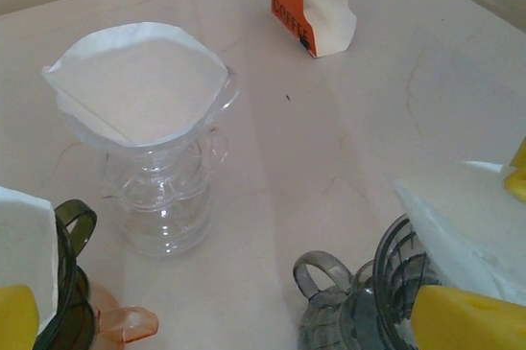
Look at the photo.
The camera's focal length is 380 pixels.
how far from the dark green dripper at pixel (x=70, y=291) are the gripper tips right now
A) 11.0 cm
B) 23.0 cm
C) 15.9 cm
D) 33.3 cm

A) 11.0 cm

